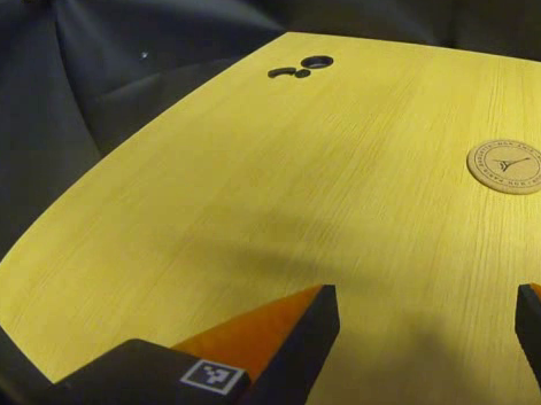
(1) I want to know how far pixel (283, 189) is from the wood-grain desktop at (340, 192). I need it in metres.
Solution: 0.053 m.
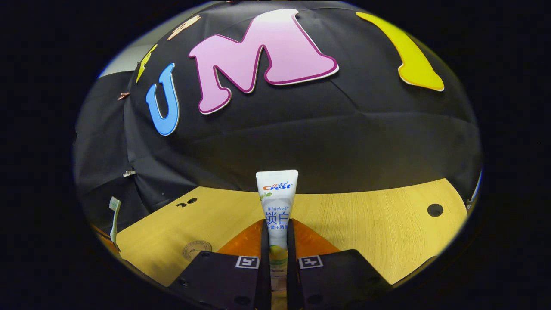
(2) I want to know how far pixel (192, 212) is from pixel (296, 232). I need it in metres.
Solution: 0.489 m.
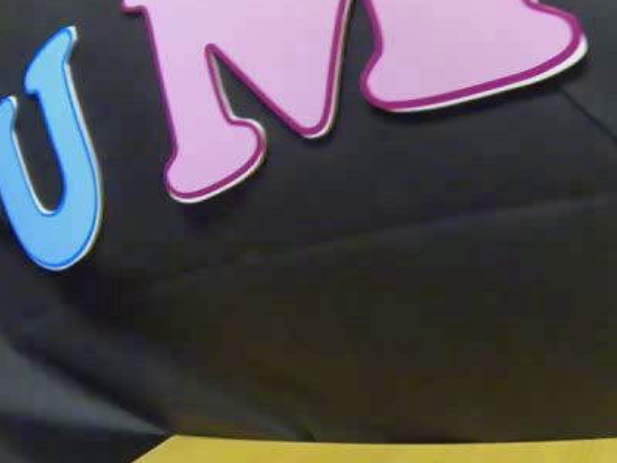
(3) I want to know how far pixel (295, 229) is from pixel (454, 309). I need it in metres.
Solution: 0.151 m.
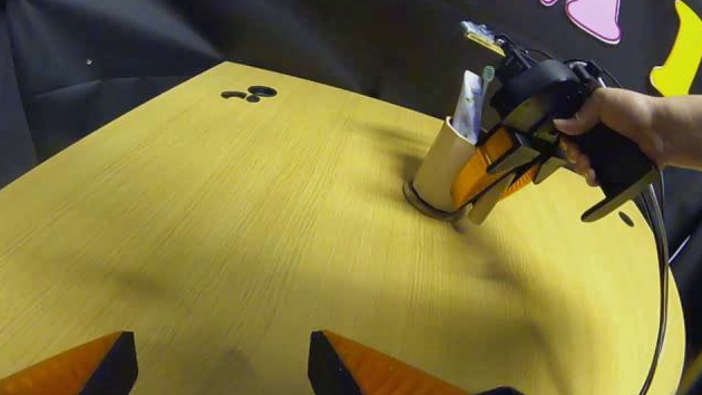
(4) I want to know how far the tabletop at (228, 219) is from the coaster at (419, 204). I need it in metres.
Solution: 0.222 m.
